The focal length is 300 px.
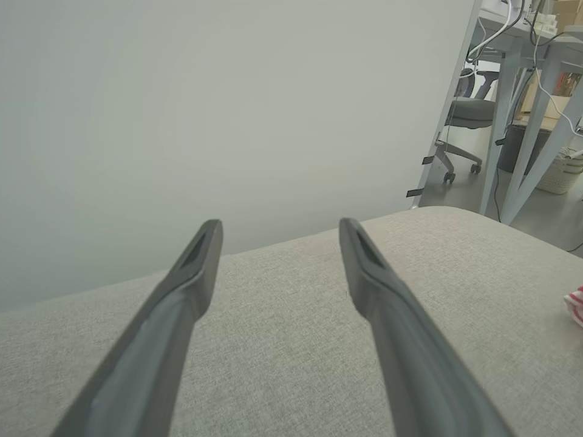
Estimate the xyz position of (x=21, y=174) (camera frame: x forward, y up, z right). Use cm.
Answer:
(37.0, 6.0, -37.3)

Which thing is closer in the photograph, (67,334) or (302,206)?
(67,334)

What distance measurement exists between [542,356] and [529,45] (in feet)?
3.856

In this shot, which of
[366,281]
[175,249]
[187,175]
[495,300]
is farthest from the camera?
[175,249]

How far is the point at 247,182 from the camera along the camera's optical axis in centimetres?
55.1

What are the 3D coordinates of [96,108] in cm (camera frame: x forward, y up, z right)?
(37.8, 15.2, -26.8)

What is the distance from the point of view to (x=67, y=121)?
367 millimetres

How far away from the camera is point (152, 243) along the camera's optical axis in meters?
0.512

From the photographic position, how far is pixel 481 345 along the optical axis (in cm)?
27.5

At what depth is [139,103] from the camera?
15.80 inches

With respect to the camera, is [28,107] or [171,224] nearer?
[28,107]

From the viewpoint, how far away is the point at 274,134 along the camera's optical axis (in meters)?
0.533

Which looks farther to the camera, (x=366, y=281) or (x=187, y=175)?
(x=187, y=175)

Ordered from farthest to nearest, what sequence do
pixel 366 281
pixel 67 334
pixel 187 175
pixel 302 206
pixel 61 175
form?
pixel 302 206 > pixel 187 175 > pixel 61 175 > pixel 67 334 > pixel 366 281

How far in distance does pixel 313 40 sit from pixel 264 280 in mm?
401

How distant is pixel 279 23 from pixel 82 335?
477mm

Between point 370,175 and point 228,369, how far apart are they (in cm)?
58.6

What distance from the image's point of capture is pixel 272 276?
1.106ft

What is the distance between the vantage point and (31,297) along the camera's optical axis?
45.0 cm

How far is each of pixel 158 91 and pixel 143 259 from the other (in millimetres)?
293

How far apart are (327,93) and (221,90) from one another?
203 millimetres

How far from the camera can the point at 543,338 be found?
0.292 meters

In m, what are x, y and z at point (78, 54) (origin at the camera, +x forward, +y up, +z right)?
(0.340, 0.208, -0.269)
